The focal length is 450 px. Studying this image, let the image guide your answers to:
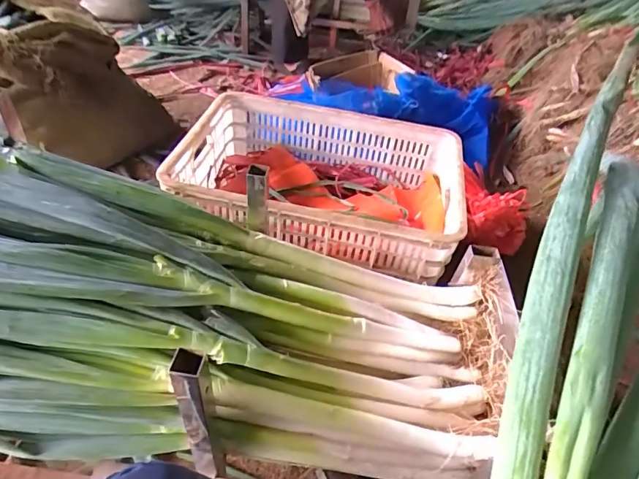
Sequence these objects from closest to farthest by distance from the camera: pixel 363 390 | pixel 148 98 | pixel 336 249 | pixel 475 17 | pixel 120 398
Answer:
pixel 120 398, pixel 363 390, pixel 336 249, pixel 148 98, pixel 475 17

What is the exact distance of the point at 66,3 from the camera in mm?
1175

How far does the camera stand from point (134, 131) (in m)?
1.173

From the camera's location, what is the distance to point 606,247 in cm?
33.6

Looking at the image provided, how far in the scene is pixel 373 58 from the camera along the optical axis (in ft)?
4.564

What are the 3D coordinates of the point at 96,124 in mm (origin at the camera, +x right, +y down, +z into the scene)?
(-536, -276, 1084)

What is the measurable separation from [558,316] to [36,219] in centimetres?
51.0

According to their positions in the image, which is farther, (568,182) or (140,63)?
(140,63)

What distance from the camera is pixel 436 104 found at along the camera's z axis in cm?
133.0

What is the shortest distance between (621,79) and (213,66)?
1.332m

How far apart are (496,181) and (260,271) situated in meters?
0.972

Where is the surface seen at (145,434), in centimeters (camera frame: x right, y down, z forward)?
(-19.7, 22.0, 51.1)

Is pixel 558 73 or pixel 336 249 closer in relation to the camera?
pixel 336 249

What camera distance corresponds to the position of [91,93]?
1.066 meters

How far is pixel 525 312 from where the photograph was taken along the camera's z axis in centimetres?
32.3

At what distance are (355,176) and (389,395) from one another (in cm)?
56.3

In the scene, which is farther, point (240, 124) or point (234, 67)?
point (234, 67)

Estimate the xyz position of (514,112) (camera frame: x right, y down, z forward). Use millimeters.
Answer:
(639, -416, 1481)

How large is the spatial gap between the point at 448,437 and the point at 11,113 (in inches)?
26.76

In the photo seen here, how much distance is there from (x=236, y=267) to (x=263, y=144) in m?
0.502

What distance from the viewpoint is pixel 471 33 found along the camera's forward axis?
1.864 m

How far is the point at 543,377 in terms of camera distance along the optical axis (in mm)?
292

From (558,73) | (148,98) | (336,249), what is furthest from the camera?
(558,73)
